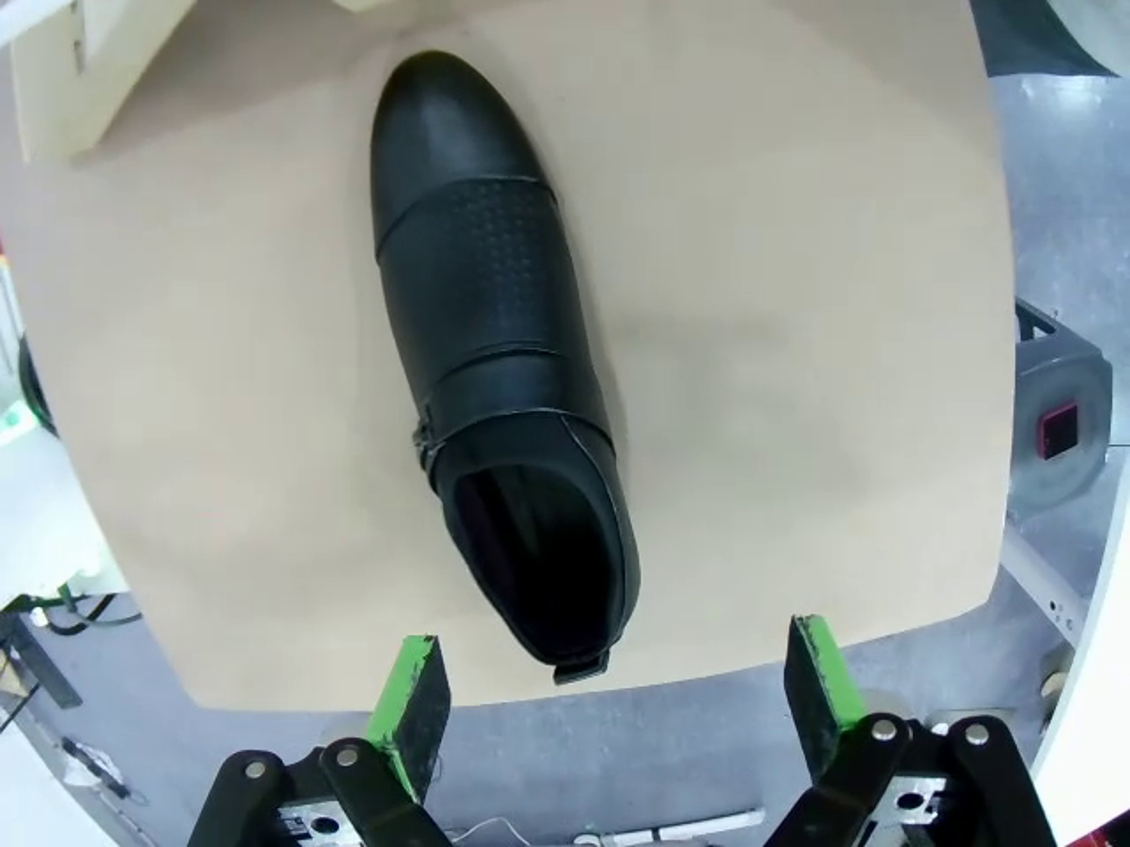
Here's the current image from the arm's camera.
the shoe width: 74 mm
